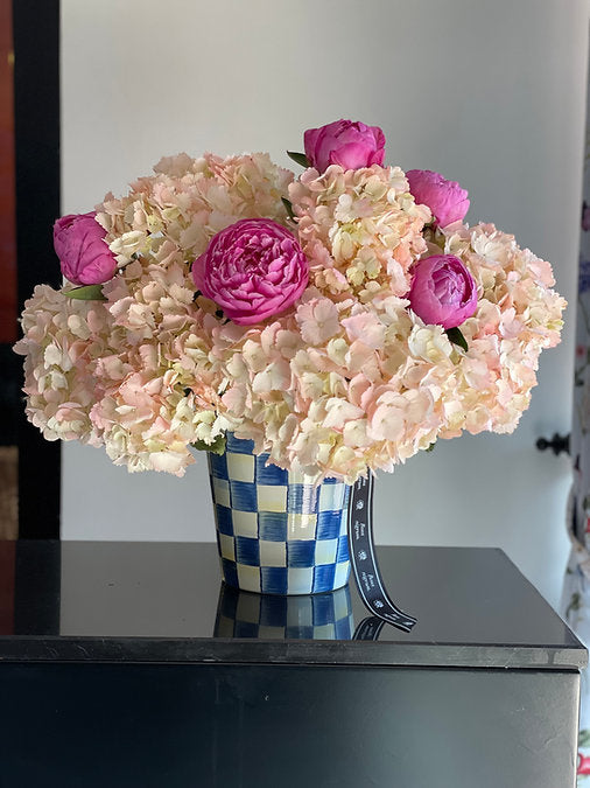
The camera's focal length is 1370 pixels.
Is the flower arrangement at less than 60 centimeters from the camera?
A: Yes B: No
B
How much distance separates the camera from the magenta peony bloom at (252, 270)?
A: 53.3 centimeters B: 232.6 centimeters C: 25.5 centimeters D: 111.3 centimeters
D
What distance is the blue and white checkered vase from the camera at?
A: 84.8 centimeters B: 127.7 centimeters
B
